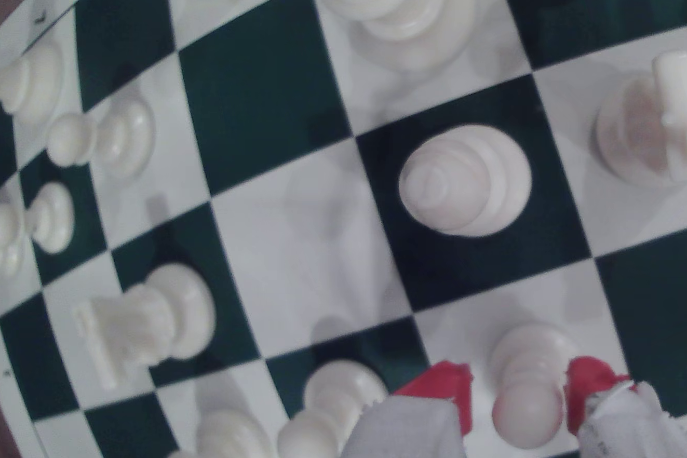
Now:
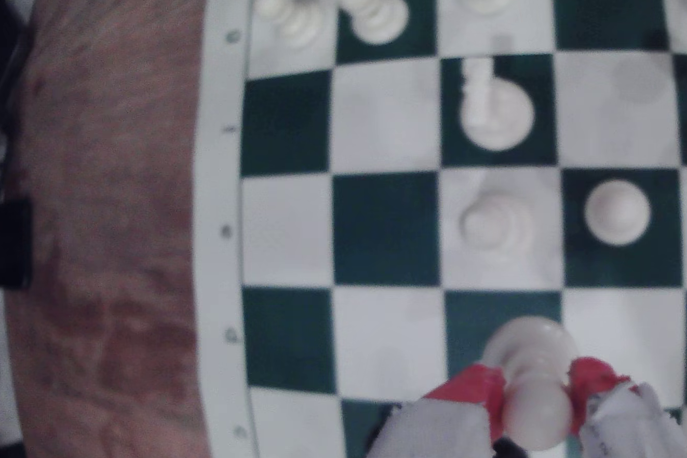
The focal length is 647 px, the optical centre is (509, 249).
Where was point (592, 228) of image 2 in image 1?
[321, 435]
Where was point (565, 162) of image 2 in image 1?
[263, 353]
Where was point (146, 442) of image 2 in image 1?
out of view
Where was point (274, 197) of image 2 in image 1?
[58, 439]
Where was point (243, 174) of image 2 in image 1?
[32, 419]
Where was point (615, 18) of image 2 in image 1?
[259, 121]
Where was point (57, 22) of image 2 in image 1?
out of view
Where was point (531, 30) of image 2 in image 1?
[174, 183]
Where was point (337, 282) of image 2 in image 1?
out of view
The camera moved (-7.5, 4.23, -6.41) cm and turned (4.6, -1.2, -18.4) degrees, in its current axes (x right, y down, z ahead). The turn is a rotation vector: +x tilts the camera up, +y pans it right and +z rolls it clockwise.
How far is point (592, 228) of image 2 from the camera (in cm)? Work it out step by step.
In image 1: (321, 435)
Lens distortion: too large to triangulate
Depth ≈ 19.1 cm
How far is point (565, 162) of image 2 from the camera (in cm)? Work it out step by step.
In image 1: (263, 353)
Lens distortion: too large to triangulate
Depth ≈ 19.5 cm
